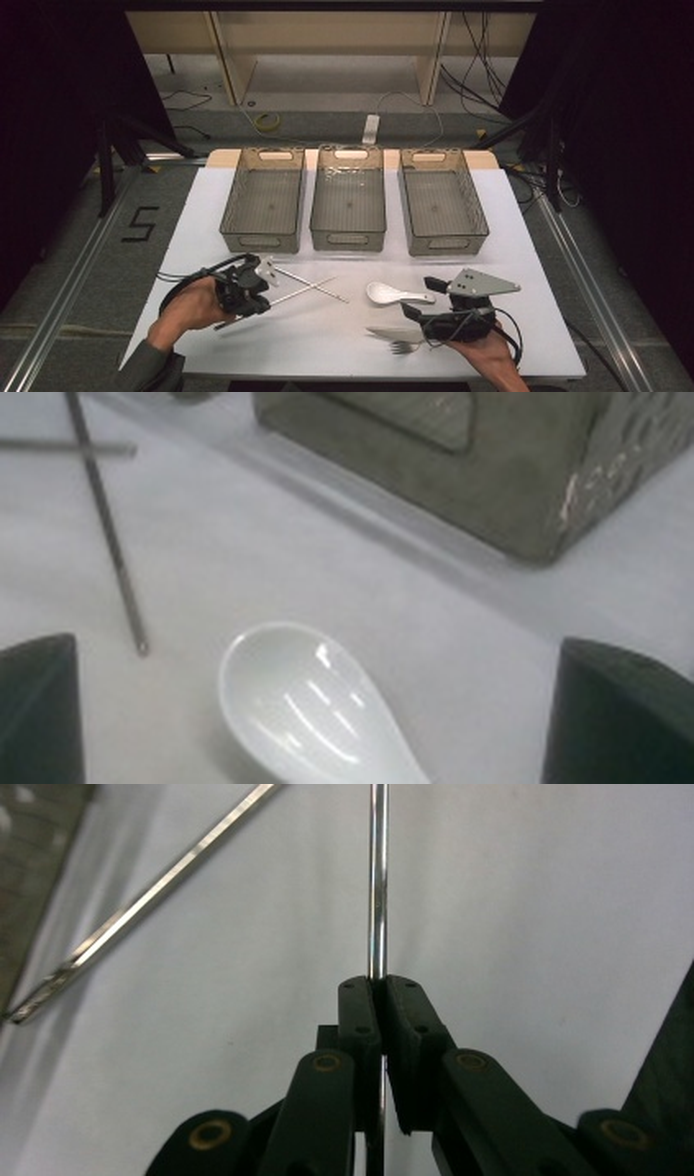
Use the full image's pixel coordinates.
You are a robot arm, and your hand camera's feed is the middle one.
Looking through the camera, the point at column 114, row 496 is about 30.1 cm away.
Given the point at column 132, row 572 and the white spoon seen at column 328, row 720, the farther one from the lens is the point at column 132, row 572.
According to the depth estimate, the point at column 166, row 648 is 24.2 cm from the camera.
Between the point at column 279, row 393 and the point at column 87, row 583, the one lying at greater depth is the point at column 279, row 393.
